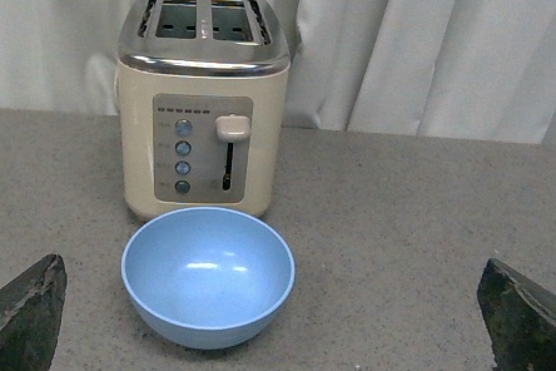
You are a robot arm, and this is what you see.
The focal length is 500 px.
The cream toaster is located 33.2 cm from the end effector's fingertips.
In the wrist camera frame, the gripper points at the blue bowl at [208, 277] by going down.
To be level with the blue bowl, the gripper must still advance 26.7 cm.
To bring the tool in line with the blue bowl, nudge it left.
